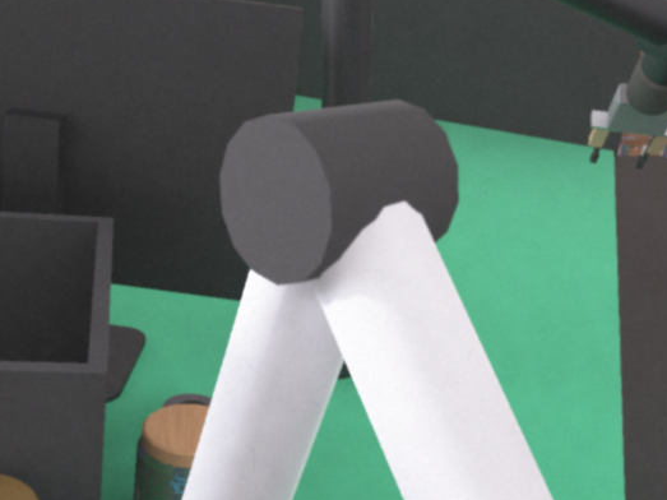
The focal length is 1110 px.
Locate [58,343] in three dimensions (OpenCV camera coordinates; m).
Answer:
(-0.262, 0.089, 1.058)

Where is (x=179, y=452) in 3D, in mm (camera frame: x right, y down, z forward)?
(-125, 164, 904)

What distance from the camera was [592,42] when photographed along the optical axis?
2289 millimetres

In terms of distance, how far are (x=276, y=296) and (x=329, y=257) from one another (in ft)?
0.181

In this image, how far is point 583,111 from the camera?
234.0 cm

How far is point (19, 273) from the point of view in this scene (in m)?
1.025

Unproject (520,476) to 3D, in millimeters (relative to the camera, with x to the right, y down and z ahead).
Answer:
(76, 92, 451)

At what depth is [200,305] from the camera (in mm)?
1397

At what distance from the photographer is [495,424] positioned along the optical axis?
45.7cm

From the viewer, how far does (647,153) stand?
145.5 cm

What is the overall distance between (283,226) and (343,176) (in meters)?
0.038

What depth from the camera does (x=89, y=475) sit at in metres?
0.789

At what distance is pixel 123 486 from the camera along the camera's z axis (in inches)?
40.05

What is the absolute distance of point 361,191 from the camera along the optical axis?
0.471 metres

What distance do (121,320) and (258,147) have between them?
0.882 m
